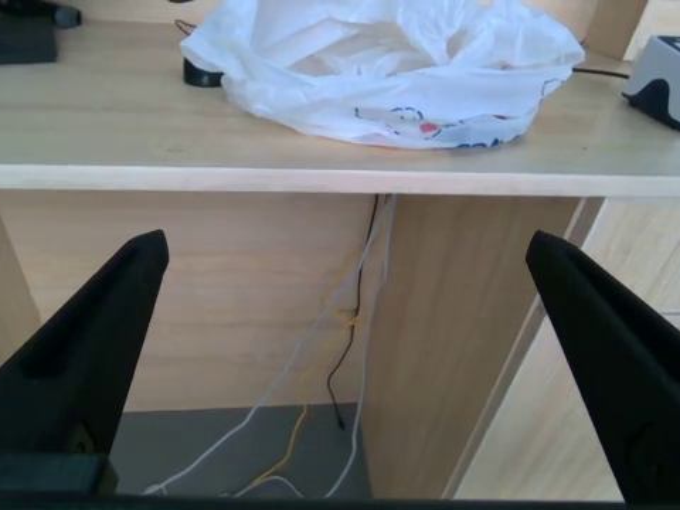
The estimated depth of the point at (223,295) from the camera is 0.996 metres.
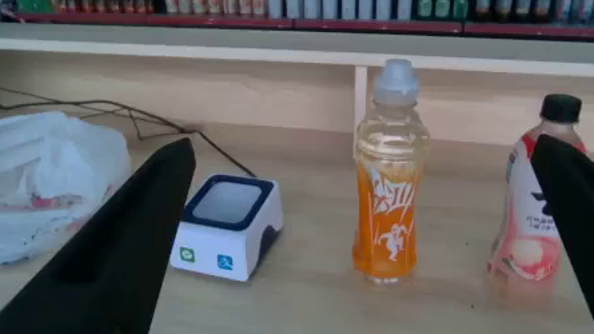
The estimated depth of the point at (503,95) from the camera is 0.662 metres.
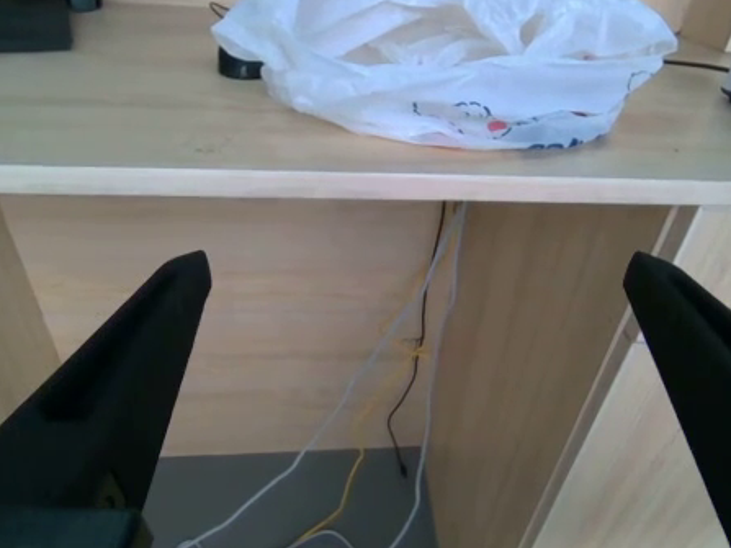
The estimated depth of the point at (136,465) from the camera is 0.092 metres.
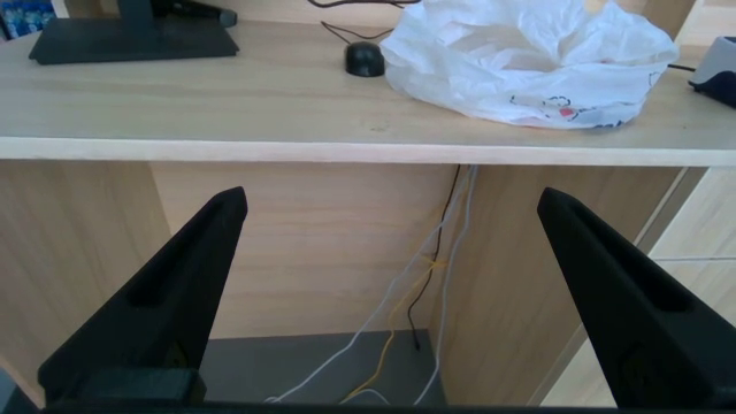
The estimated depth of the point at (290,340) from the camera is 1.208 metres.
